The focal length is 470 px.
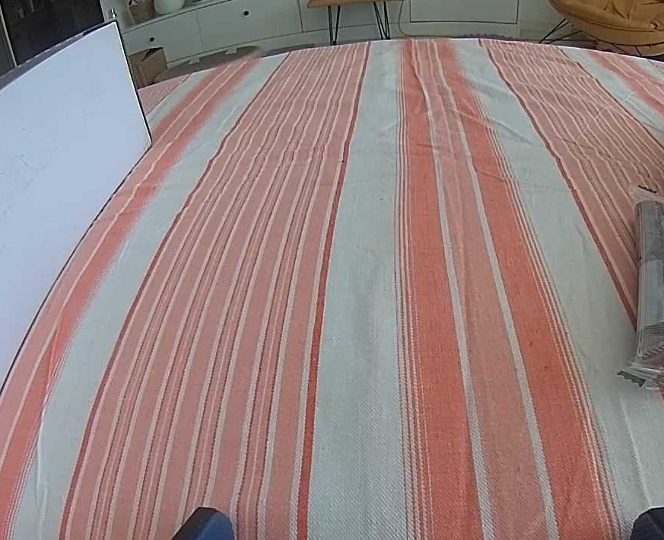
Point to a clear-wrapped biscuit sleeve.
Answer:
(663, 289)

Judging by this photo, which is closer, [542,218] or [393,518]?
[393,518]

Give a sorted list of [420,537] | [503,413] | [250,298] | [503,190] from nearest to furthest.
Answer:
[420,537] → [503,413] → [250,298] → [503,190]

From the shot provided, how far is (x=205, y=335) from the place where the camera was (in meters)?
0.159

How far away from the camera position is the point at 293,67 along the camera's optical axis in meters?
0.396

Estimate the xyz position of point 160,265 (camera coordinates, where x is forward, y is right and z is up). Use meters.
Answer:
(0.198, -0.076, 0.005)

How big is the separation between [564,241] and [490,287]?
0.043m

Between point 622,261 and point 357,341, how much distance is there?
10.7cm

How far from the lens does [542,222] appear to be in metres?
0.178

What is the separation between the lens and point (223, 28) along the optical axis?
7.764 feet

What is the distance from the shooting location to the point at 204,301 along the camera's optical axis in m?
0.173

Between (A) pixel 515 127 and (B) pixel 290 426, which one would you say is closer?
(B) pixel 290 426

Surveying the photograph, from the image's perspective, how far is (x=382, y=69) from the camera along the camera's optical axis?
352 mm

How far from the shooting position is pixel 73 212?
230 millimetres

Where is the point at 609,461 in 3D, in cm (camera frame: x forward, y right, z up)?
(9.9, 7.2, -4.8)

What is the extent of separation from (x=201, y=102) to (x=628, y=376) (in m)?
0.362

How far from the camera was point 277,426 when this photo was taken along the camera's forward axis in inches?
5.00

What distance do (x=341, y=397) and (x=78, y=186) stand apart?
0.201 metres
